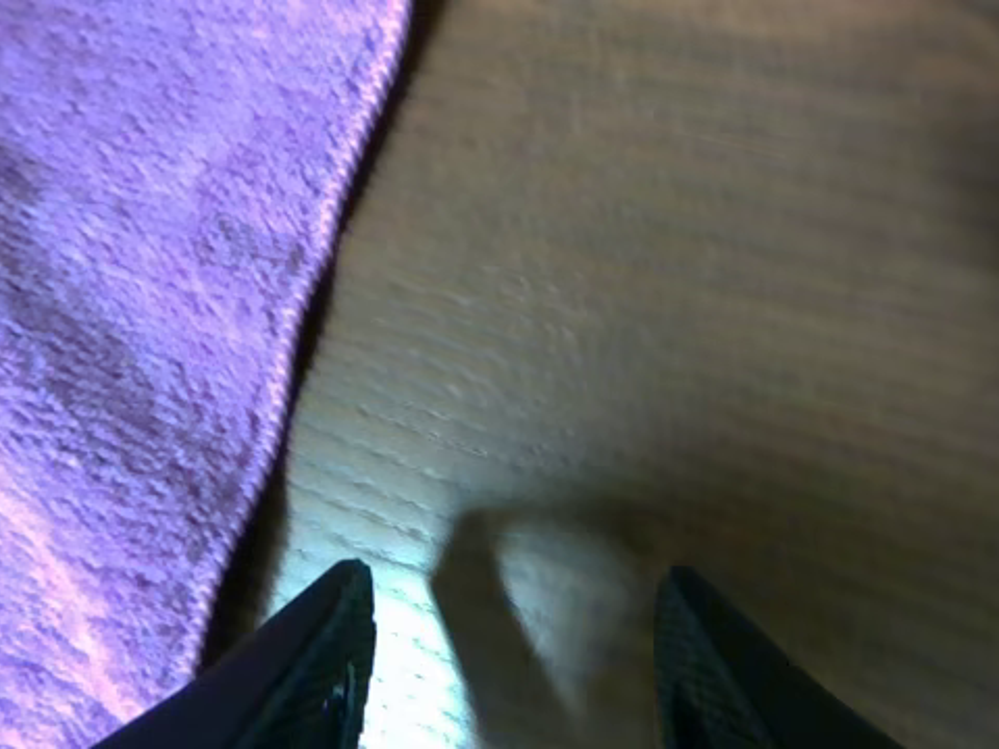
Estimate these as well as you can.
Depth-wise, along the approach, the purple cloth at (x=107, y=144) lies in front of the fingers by 7.1 centimetres.
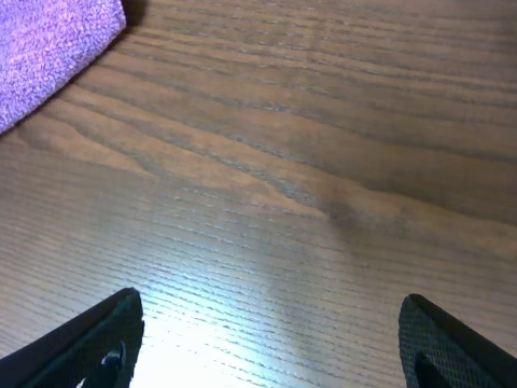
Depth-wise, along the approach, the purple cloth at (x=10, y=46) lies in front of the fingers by 16.2 centimetres.
